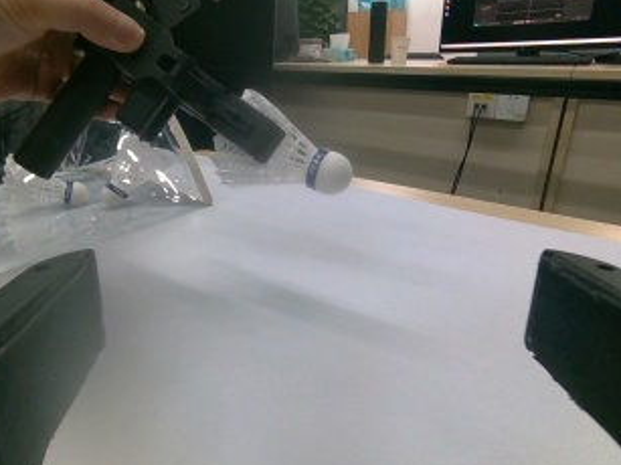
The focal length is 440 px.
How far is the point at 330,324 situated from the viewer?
272 millimetres

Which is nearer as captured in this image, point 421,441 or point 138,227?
point 421,441

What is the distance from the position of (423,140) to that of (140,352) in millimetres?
1375

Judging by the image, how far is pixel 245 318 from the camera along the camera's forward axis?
0.28 m

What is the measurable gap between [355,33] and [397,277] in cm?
183.3

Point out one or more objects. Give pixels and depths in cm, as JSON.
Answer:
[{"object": "bag", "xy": [49, 191], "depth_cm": 38.0}]

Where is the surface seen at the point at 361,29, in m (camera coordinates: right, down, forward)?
(0.212, -0.869, 1.899)

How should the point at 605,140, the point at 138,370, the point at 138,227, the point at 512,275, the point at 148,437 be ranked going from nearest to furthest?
1. the point at 148,437
2. the point at 138,370
3. the point at 512,275
4. the point at 138,227
5. the point at 605,140

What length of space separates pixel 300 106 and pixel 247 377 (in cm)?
159.8

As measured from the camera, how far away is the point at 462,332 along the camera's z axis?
26.7 cm

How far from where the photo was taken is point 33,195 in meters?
0.37

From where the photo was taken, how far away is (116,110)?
0.27 m

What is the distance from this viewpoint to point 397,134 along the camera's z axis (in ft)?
5.01

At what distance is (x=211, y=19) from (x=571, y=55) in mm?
1109

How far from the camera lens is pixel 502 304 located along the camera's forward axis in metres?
0.30

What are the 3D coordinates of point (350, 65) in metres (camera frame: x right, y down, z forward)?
(0.136, -0.576, 1.533)

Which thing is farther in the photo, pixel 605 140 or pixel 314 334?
pixel 605 140

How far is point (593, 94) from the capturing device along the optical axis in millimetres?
1183
